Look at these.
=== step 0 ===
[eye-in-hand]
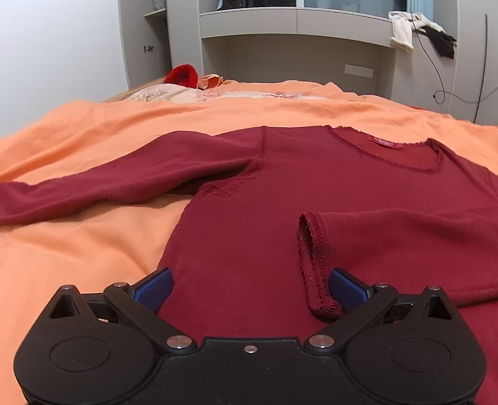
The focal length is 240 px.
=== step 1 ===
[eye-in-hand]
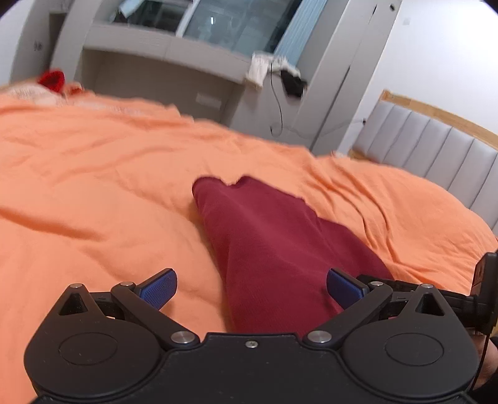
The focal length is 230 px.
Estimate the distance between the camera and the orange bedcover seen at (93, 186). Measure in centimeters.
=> 21.6 cm
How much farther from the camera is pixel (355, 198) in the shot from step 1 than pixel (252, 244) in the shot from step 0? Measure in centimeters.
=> 30.7 cm
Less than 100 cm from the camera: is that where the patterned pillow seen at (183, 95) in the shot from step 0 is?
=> yes
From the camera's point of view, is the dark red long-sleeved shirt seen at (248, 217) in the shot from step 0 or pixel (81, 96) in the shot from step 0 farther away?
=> pixel (81, 96) in the shot from step 0
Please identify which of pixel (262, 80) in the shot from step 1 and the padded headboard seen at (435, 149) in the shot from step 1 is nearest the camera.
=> the padded headboard seen at (435, 149) in the shot from step 1
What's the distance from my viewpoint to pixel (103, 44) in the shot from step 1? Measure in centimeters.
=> 105.3 cm
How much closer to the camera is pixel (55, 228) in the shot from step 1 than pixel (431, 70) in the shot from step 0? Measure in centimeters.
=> 96.0 cm
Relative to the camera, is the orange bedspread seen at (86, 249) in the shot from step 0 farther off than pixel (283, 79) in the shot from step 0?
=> no
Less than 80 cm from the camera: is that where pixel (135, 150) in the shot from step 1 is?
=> yes
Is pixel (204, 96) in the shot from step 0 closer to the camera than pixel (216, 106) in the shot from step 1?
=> yes
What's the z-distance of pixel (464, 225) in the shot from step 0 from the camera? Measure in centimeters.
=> 16.3 cm
